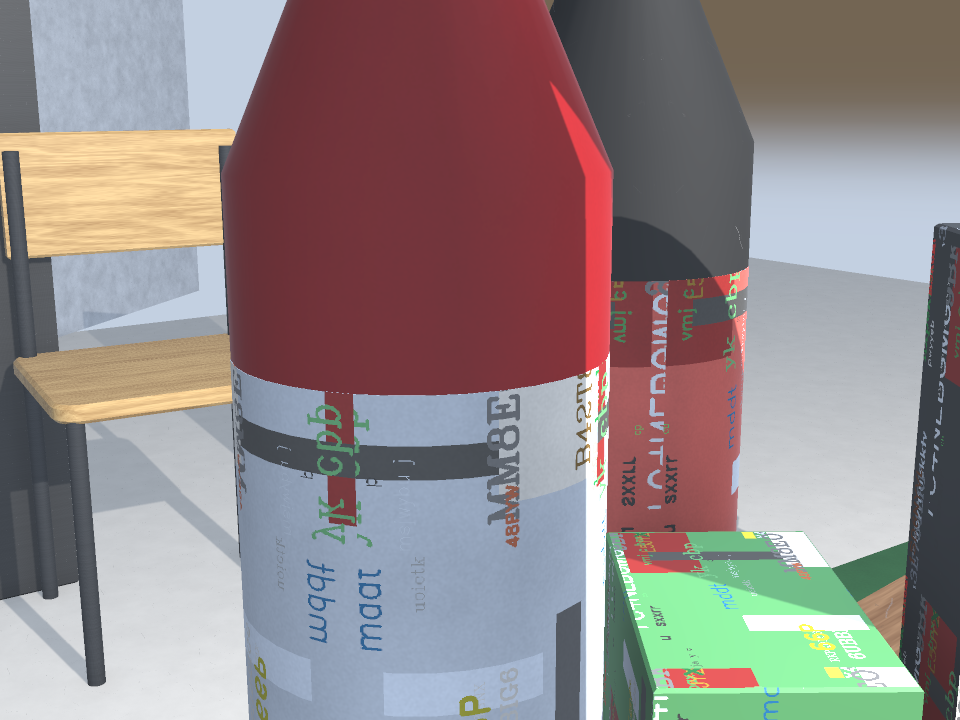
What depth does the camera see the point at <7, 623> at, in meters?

Around 2.08 m.

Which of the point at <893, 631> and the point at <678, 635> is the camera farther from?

The point at <893, 631>.

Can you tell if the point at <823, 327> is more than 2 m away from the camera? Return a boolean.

True

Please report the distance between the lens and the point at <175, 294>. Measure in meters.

Around 5.37 m.

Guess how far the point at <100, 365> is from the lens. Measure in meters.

Around 2.02 m.

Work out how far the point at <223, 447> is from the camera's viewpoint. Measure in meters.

Around 3.11 m.

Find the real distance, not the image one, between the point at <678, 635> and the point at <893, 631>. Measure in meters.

Around 0.22 m.

